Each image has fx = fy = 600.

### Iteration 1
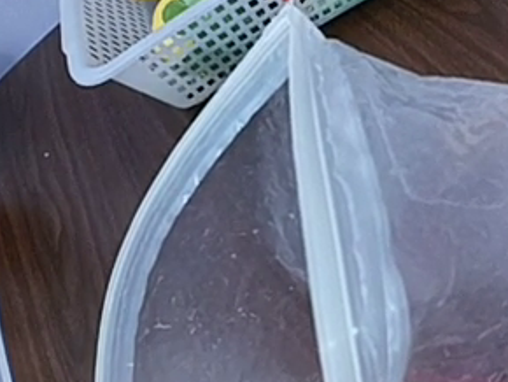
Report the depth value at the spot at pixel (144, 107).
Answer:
Looking through the camera, the spot at pixel (144, 107) is about 526mm away.
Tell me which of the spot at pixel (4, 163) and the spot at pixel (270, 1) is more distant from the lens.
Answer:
Of the two, the spot at pixel (4, 163) and the spot at pixel (270, 1), the farther is the spot at pixel (4, 163).
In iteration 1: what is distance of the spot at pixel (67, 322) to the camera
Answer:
The camera sees the spot at pixel (67, 322) at a depth of 452mm.

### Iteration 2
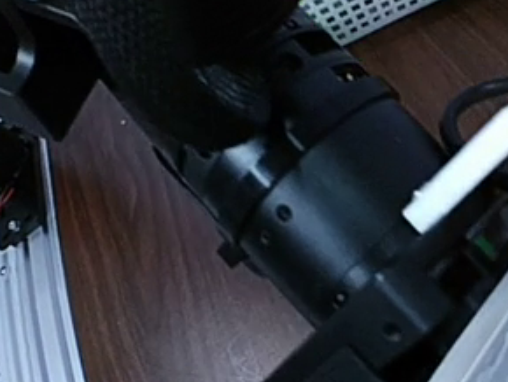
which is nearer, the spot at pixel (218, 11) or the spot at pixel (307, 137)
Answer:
In the comparison between the spot at pixel (218, 11) and the spot at pixel (307, 137), the closer to the camera is the spot at pixel (218, 11).
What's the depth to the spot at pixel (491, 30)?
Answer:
The distance between the lens and the spot at pixel (491, 30) is 412mm.
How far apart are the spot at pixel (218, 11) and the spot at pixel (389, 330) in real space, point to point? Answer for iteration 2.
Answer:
The segment joining the spot at pixel (218, 11) and the spot at pixel (389, 330) has a length of 69mm.

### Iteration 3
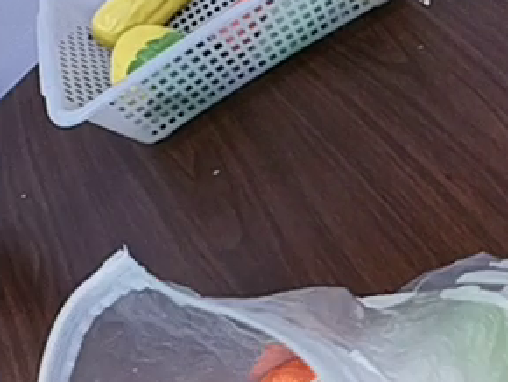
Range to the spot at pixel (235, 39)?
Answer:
Measured from the camera, the spot at pixel (235, 39) is 467mm away.
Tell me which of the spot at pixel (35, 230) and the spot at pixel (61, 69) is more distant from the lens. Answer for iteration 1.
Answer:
In terms of distance to the camera, between the spot at pixel (35, 230) and the spot at pixel (61, 69) the larger belongs to the spot at pixel (61, 69).

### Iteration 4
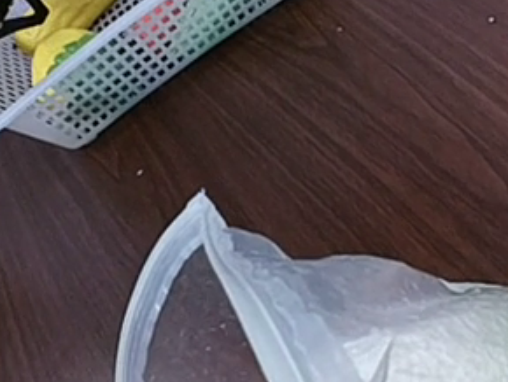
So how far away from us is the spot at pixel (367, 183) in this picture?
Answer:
The depth of the spot at pixel (367, 183) is 393mm.
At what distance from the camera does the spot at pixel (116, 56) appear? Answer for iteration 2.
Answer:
From the lens, the spot at pixel (116, 56) is about 117mm away.
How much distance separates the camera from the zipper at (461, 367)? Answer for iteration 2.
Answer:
The camera depth at the zipper at (461, 367) is 103mm.
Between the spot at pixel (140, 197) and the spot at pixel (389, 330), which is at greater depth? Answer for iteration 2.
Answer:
Comparing how far the spot at pixel (140, 197) and the spot at pixel (389, 330) are from the camera, the farther is the spot at pixel (140, 197).
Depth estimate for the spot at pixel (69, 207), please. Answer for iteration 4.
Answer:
The camera is separated from the spot at pixel (69, 207) by 509mm.
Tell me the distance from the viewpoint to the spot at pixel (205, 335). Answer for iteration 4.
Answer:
Measured from the camera, the spot at pixel (205, 335) is 393mm away.
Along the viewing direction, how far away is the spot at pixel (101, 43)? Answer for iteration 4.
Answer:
The depth of the spot at pixel (101, 43) is 432mm.
